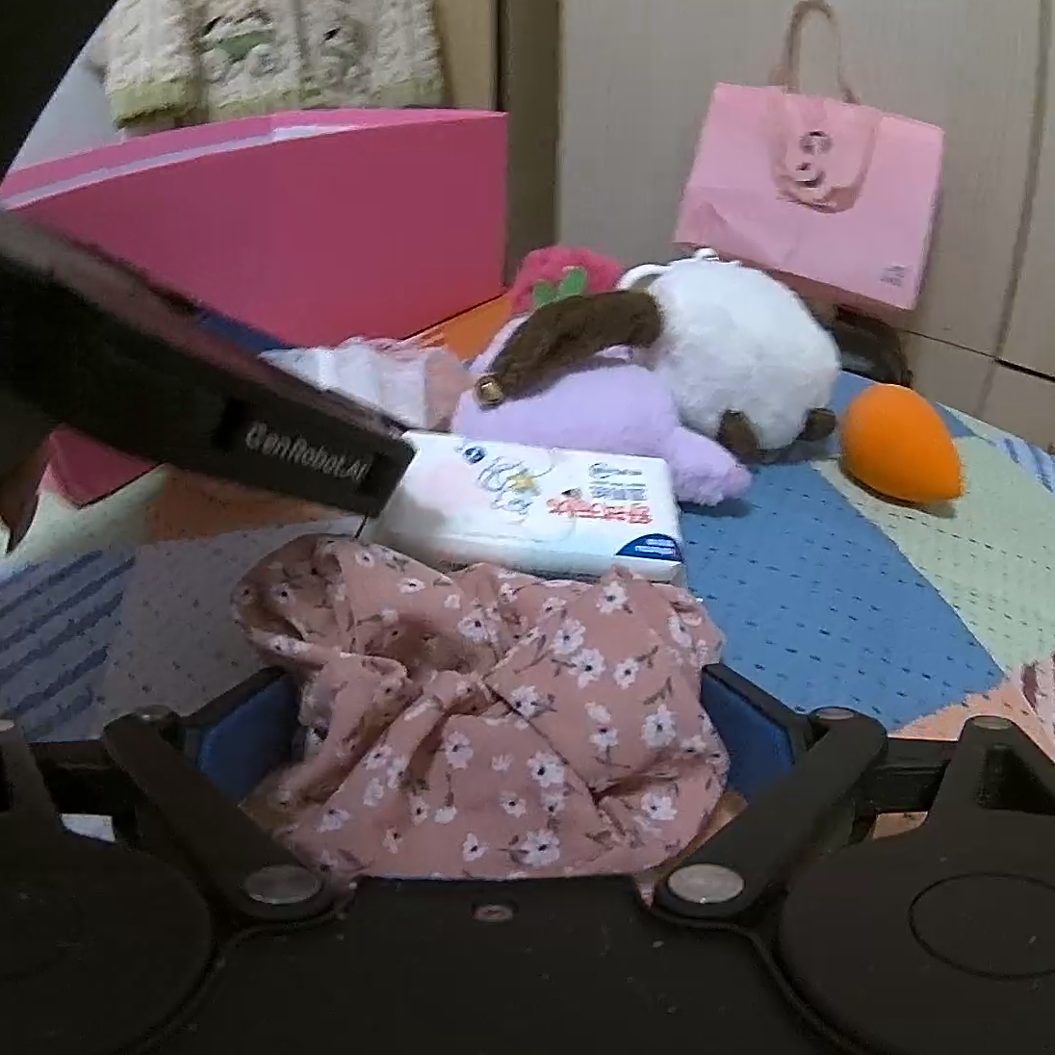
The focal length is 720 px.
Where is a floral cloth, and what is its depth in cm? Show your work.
Pixel: (495, 715)
Edge pixels: (299, 706), (706, 709)
Apparent size = √((706 − 299)² + (709 − 706)²) = 407 px
Actual size ≈ 6.8 cm
Distance from the camera = focal length × actual size ÷ apparent size = 720 × 6.8 ÷ 407 = 12.0 cm
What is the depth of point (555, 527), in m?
0.183
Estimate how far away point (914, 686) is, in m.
0.165
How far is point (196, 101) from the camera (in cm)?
84.9
